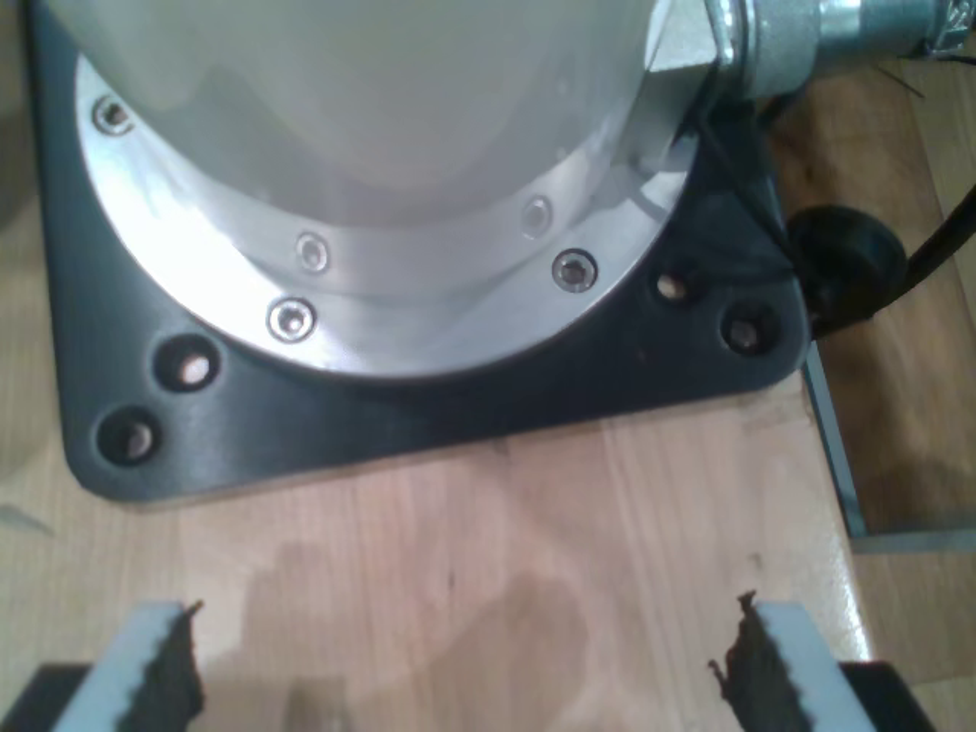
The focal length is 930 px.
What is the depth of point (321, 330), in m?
0.17
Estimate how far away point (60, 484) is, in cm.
18.1
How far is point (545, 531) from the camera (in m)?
0.18
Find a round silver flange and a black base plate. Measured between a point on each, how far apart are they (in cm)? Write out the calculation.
Round silver flange: pixel (438, 298), depth ≈ 17.3 cm
Black base plate: pixel (269, 420), depth ≈ 17.9 cm
Gap in the image plane ≈ 4.0 cm
Depth gap = 17.9 - 17.3 = 0.6 cm
Distance = √(gap in the image plane² + depth gap²) = √(4.0² + 0.6²) = 4.0 cm
